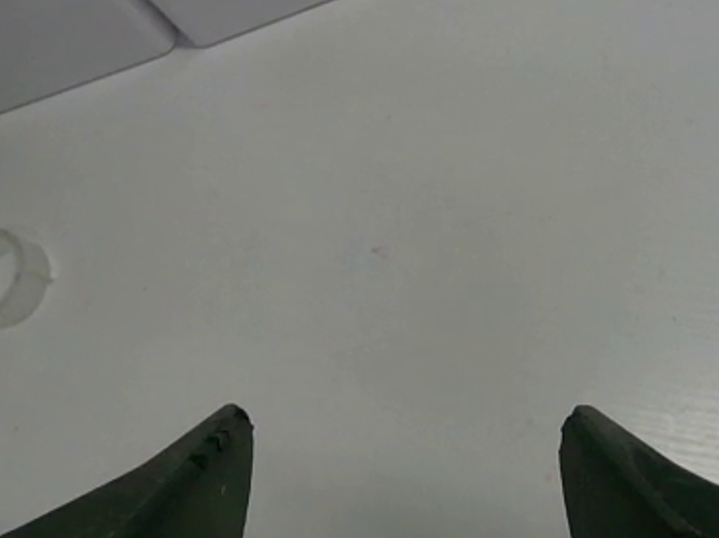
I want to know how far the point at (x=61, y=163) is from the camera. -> I'd estimate 0.449 metres.
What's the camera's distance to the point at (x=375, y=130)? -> Roughly 0.388 metres.
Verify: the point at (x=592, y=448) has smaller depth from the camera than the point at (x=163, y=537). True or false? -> false
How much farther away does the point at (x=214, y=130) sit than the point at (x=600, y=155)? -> Estimated 0.076 metres.
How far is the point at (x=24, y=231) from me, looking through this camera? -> The camera is 0.443 metres from the point at (x=24, y=231).
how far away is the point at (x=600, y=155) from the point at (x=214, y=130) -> 0.202 metres
